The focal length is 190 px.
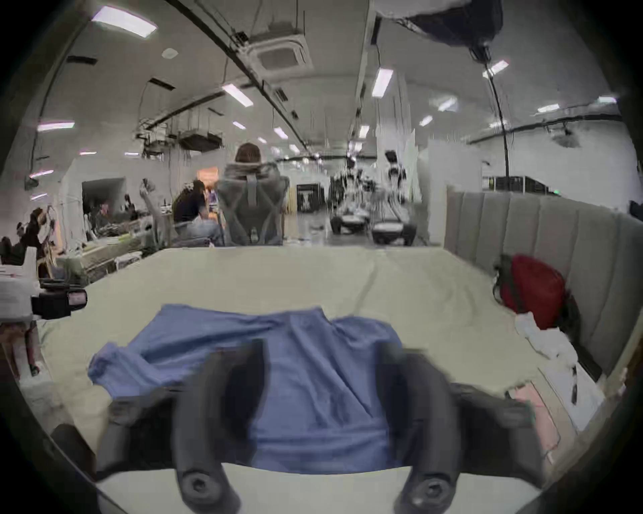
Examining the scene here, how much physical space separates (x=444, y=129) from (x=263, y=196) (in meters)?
8.20

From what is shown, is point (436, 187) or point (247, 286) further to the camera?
point (436, 187)

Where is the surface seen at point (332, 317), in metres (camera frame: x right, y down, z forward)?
(0.027, 0.144, 0.443)

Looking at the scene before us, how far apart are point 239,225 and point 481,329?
1431 mm

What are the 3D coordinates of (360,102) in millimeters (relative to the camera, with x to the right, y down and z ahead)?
(1351, -5431, 5163)

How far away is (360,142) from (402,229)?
18.865ft

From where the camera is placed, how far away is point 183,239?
148.5 centimetres

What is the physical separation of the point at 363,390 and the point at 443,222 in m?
1.10

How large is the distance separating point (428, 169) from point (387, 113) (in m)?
3.66

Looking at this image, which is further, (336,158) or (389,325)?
(336,158)

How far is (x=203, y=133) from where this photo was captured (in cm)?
477.0

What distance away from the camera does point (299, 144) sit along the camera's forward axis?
7081 millimetres

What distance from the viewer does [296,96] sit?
534.4cm

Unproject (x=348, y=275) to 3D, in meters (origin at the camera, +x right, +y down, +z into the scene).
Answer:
(0.096, 0.065, 0.684)

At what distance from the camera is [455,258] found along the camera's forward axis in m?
0.81

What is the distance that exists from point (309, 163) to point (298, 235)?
16.207ft

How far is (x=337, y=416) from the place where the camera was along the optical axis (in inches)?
7.94

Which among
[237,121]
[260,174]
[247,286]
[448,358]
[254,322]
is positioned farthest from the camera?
[237,121]

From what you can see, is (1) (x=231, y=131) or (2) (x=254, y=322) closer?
(2) (x=254, y=322)

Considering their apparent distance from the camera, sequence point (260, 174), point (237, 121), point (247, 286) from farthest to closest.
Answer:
point (237, 121), point (260, 174), point (247, 286)

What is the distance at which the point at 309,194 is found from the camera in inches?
283.97

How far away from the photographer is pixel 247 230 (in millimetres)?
1310

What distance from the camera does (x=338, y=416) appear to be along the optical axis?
0.20m
